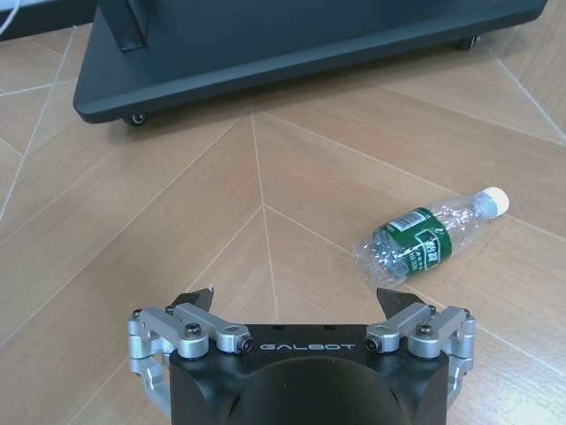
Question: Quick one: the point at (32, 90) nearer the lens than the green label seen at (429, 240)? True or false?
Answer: False.

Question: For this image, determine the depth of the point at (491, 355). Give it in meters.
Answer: 0.322 meters.

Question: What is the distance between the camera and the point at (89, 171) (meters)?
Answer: 0.539 meters.

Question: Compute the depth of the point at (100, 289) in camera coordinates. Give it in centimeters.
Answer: 42.1 centimeters.

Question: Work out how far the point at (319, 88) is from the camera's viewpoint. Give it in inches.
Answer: 22.4 inches.

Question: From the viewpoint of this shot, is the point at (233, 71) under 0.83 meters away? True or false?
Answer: True.

